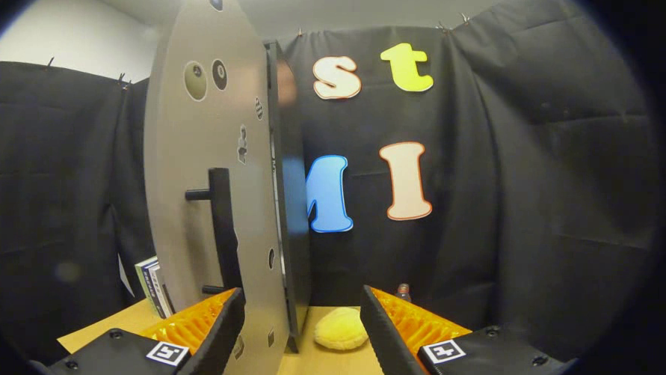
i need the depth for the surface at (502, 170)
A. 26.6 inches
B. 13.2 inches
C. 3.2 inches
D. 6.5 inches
A. 26.6 inches
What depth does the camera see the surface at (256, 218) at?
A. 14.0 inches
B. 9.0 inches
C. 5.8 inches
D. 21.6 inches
A. 14.0 inches
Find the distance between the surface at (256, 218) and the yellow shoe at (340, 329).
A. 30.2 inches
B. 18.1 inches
B. 18.1 inches
